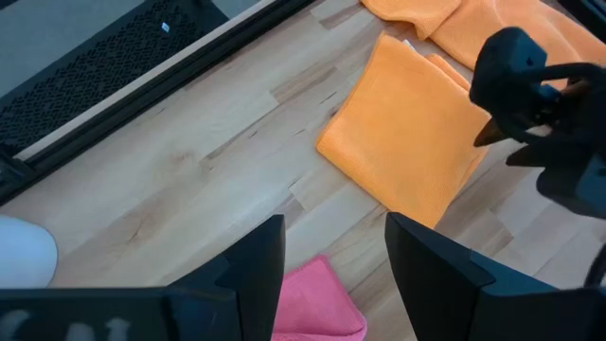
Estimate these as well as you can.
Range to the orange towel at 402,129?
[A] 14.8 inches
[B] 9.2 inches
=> [A]
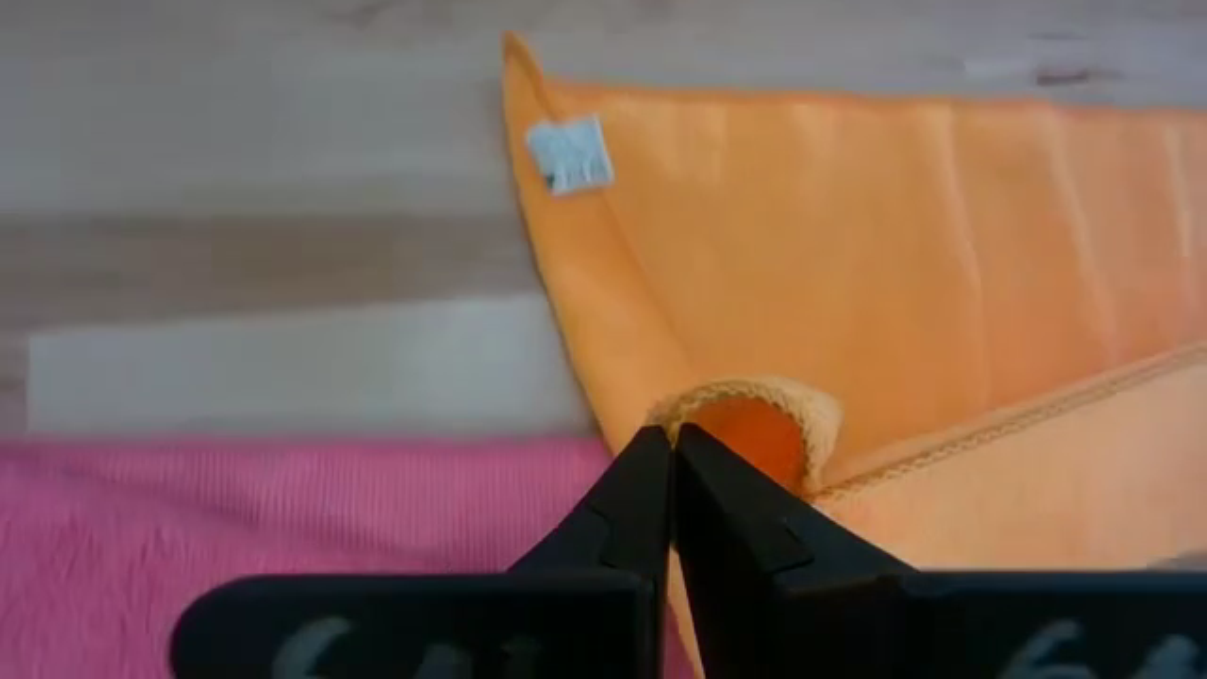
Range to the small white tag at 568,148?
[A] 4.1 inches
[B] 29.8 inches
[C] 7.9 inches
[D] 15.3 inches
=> [C]
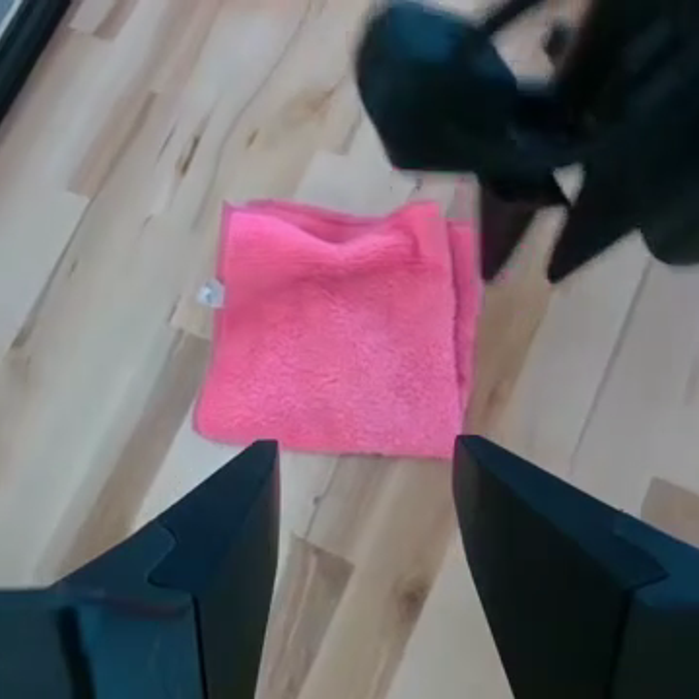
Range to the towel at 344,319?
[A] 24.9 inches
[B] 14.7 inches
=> [B]
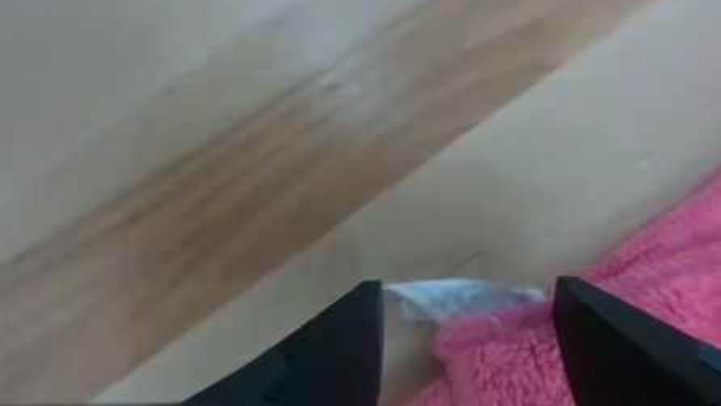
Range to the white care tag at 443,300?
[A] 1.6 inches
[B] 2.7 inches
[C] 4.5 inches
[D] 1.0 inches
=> [C]
